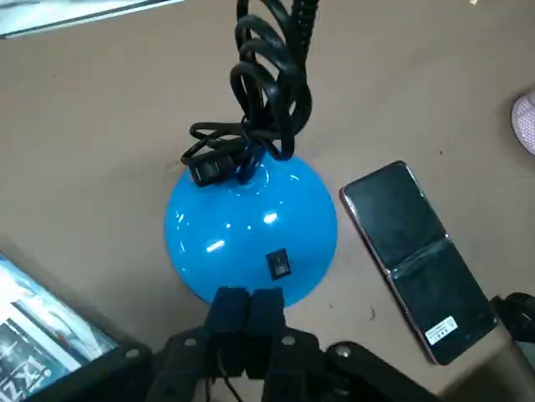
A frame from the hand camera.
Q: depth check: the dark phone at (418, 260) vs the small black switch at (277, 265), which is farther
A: The dark phone
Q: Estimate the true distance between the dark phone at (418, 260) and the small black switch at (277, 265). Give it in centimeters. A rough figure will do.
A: 14 cm
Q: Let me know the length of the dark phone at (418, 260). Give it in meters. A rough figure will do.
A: 0.17 m
